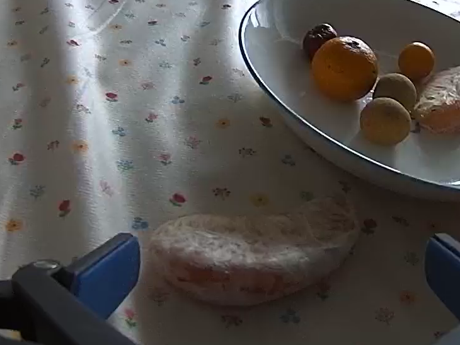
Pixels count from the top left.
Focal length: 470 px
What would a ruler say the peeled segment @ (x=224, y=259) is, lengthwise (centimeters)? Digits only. 7.7
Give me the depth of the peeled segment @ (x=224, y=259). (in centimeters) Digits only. 16.0
